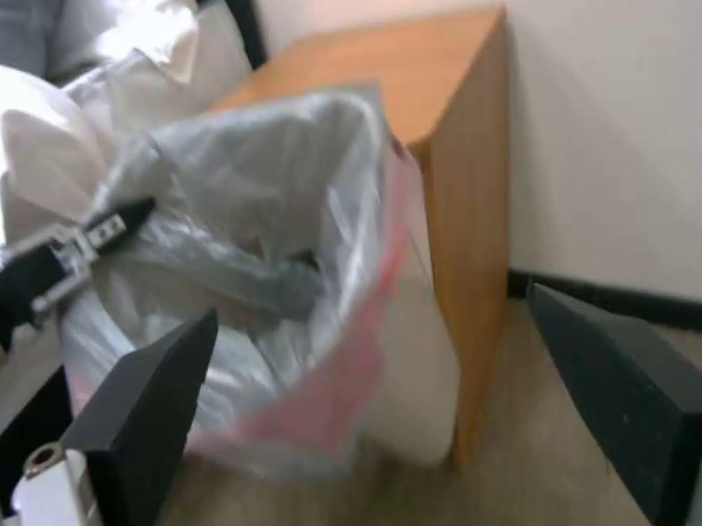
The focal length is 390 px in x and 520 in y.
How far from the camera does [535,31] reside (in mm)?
570

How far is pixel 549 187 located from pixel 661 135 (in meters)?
0.159

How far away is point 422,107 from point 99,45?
0.552 meters

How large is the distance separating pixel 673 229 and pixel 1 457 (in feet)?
3.162

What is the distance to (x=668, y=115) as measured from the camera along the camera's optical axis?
1.772 feet

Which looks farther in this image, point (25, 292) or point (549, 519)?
point (549, 519)

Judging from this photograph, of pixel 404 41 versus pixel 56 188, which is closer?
pixel 56 188

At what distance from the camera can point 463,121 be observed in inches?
18.02

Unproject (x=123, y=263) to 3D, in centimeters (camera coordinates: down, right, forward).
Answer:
(0.0, -18.7, 31.2)

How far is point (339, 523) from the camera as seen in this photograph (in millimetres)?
615

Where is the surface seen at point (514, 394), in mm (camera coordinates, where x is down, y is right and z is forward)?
(171, 283, 666)

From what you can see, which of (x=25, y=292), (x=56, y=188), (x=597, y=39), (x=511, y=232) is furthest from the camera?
(x=511, y=232)

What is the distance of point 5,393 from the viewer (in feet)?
1.469

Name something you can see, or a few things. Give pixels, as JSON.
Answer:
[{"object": "bag", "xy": [280, 220]}]

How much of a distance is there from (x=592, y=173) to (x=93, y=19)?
0.836 meters

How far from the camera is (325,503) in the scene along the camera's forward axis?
0.640 m

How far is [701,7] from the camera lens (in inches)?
18.68

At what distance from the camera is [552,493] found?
0.561 metres
